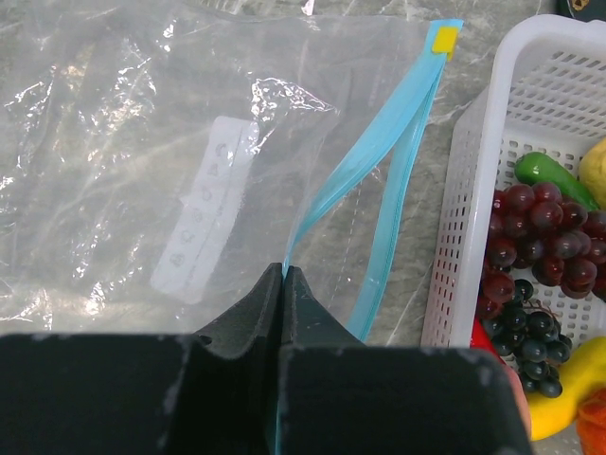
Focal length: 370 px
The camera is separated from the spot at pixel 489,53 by 33.9 centimetres.
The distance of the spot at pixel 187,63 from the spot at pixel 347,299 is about 23.2 centimetres.
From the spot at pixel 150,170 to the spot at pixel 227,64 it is 10.4 centimetres.
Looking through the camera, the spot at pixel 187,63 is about 29.0 centimetres away.
